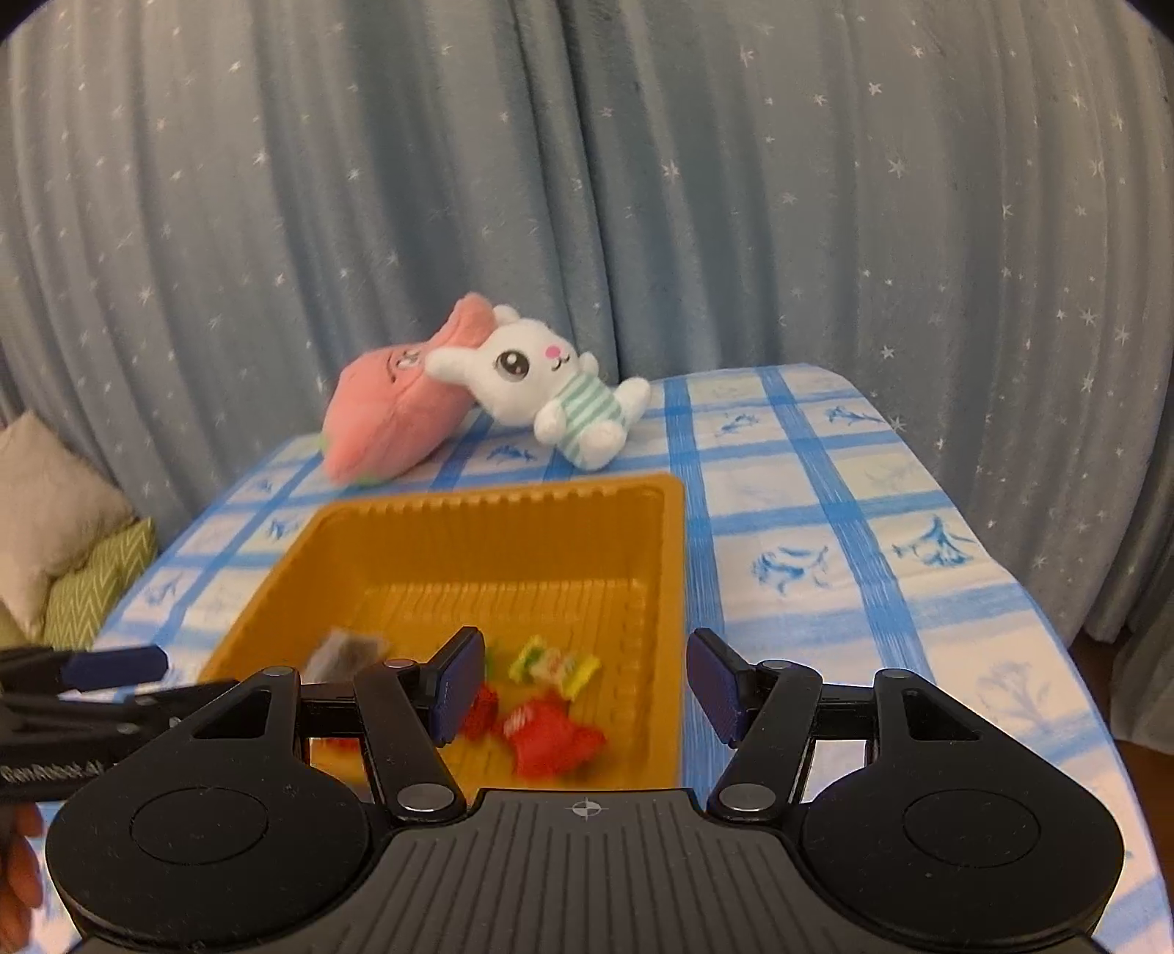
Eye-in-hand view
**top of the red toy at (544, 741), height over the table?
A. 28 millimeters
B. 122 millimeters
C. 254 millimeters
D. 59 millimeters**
A

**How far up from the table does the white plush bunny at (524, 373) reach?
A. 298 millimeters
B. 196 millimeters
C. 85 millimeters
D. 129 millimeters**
D

